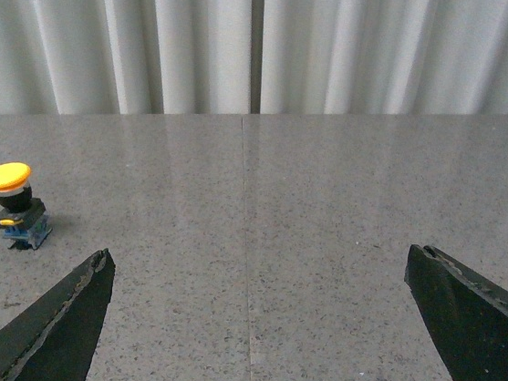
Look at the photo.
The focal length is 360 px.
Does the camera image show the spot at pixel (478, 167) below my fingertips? No.
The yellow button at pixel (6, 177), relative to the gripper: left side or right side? From what I can see, left.
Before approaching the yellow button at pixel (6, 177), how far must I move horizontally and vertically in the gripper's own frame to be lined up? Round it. Go 0.20 m to the left and 0.09 m down.
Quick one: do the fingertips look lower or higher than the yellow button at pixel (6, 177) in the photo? The fingertips are lower in the photo.
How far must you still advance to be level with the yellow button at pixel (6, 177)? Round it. Around 0.20 m to go.
